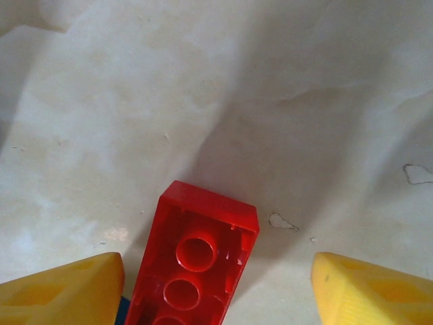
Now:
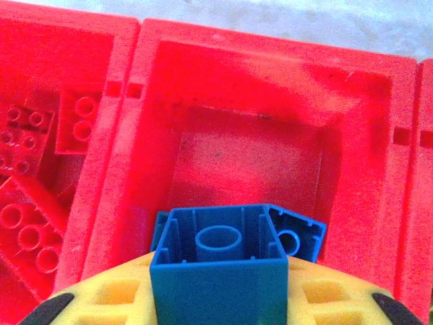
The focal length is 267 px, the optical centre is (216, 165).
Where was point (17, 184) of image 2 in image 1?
out of view
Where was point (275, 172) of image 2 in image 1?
out of view
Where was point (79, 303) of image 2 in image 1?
on the gripper
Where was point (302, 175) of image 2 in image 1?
out of view
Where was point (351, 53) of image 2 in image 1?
out of view
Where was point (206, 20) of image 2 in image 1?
out of view
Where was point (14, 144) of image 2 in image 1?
out of view
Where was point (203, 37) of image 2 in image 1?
out of view
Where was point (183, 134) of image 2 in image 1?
out of view
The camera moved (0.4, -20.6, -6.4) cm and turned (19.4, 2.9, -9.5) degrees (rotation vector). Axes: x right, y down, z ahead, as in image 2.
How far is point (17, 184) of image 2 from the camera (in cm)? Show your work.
Same point in image 1: out of view, so can't triangulate
Depth by eye: about 14.3 cm
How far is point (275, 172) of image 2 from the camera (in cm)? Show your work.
Same point in image 1: out of view, so can't triangulate
Depth by eye: about 18.2 cm
